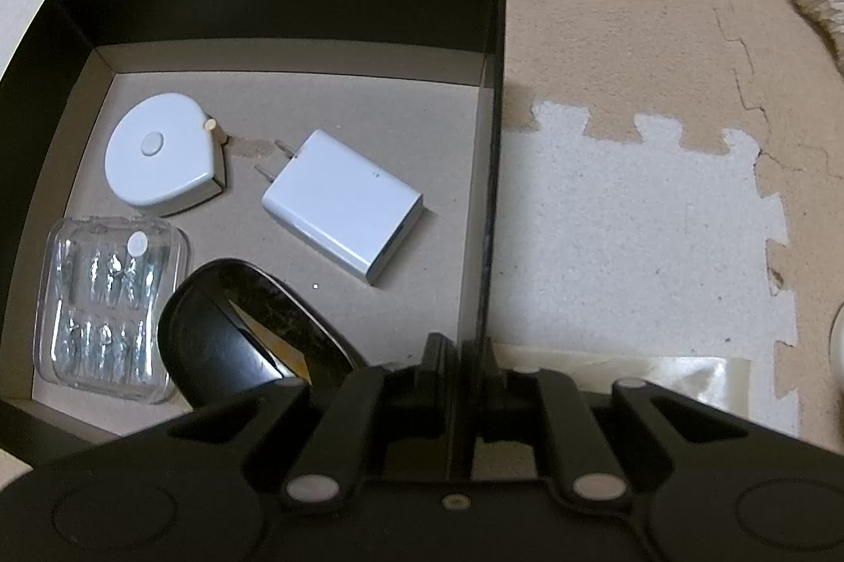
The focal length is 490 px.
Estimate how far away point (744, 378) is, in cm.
16.6
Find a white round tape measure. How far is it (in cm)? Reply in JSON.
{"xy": [165, 160], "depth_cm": 16.6}
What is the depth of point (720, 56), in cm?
22.5
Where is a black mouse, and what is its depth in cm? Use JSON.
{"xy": [247, 337], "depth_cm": 13.7}
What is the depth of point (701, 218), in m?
0.19
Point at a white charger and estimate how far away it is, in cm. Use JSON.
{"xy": [345, 206], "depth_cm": 15.9}
